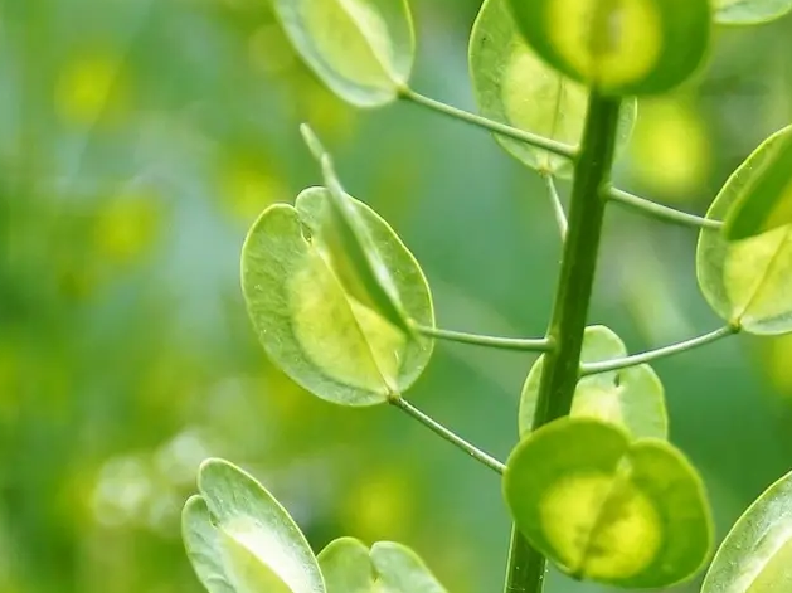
From the viewpoint of this photo, the sunlit translucent pod located at (330,309) is 7.3 inches away.
Looking through the camera, pixel (290,246) is about 7.3 inches away.
The distance from the camera to pixel (612,555) comes out to 7.0 inches.
